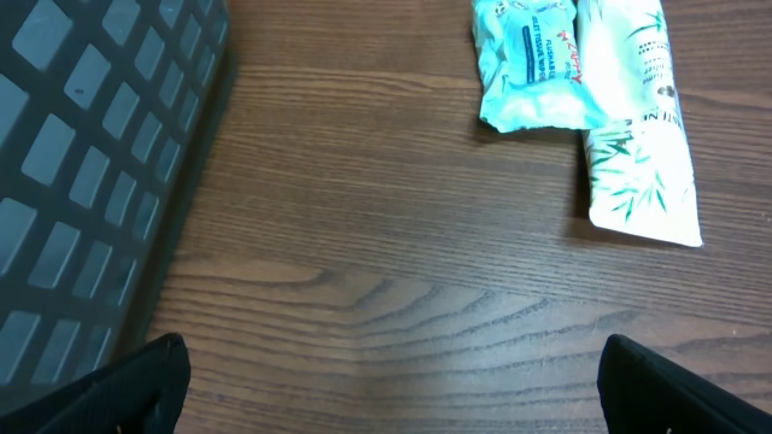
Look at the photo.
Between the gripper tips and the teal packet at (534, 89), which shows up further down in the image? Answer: In the image, the gripper tips appear further down.
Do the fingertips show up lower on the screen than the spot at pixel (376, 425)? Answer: No.
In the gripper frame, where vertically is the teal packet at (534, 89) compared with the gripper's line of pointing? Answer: 3.7 cm up.
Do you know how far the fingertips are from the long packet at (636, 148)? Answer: About 20.8 cm from the long packet at (636, 148).
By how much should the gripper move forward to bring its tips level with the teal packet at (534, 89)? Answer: Still 18.5 cm.
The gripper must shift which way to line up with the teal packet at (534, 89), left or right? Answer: Right for the teal packet at (534, 89).
